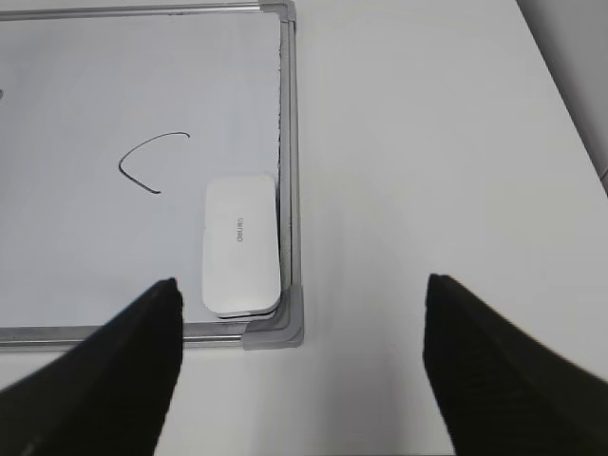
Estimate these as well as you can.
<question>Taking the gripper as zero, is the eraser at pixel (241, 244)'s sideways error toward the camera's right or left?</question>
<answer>Left.</answer>
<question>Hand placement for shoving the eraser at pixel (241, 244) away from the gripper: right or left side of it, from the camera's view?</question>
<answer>Right.</answer>
